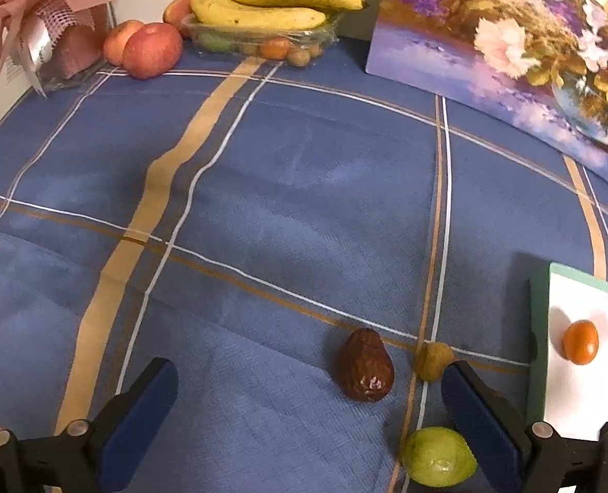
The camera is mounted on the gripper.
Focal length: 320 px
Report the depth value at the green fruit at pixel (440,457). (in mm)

135 millimeters.

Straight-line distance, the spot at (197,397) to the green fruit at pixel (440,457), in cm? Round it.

15 centimeters.

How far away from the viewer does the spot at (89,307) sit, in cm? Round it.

19 centimeters.

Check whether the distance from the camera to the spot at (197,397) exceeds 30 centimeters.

No.

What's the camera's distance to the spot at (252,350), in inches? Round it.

7 inches.

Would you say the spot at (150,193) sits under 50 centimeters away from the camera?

Yes.

